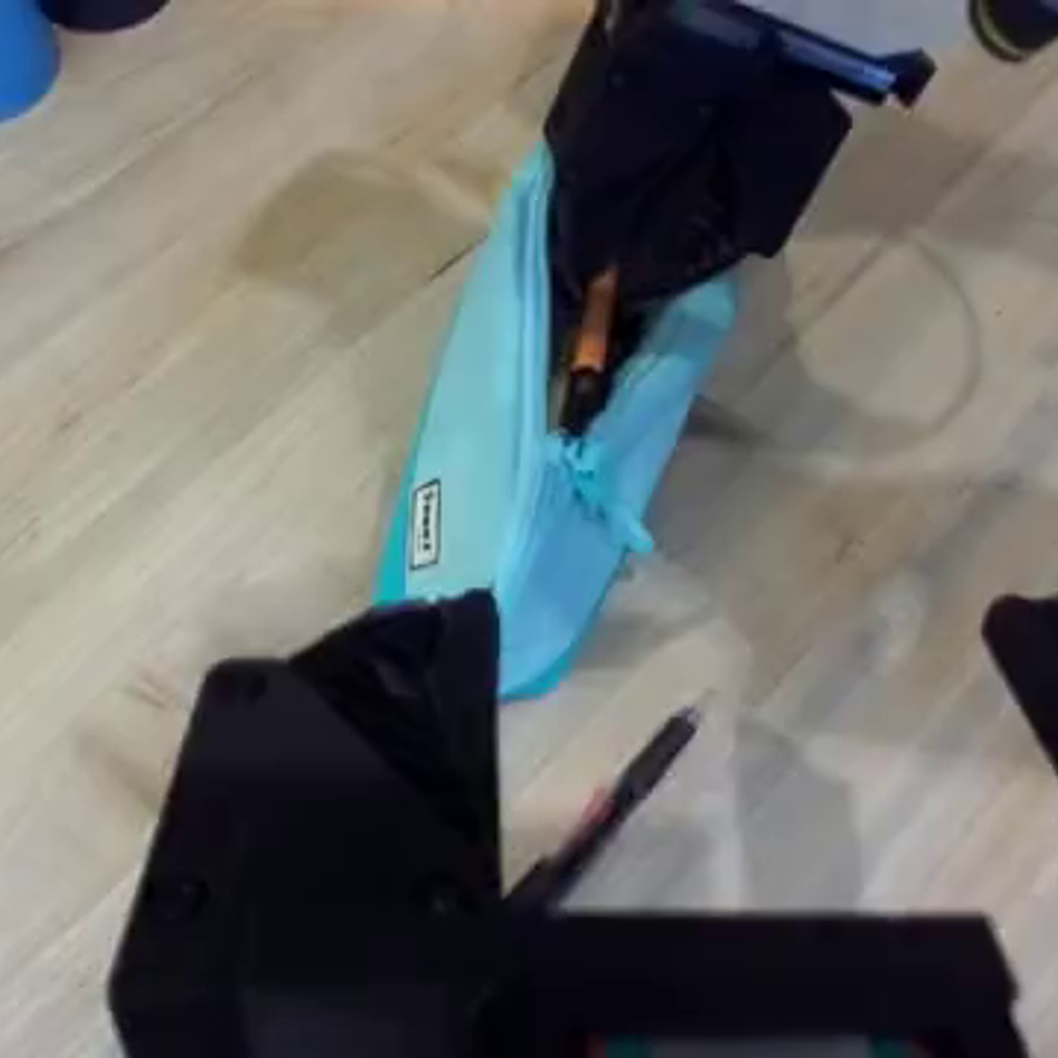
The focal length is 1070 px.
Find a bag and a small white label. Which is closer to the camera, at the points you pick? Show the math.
Bag: at (521, 504), depth ≈ 34.1 cm
Small white label: at (424, 542), depth ≈ 38.6 cm
Depths: 34.1 < 38.6
Answer: bag
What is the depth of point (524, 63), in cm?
51.8
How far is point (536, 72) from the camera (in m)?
0.517
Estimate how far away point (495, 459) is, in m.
0.357
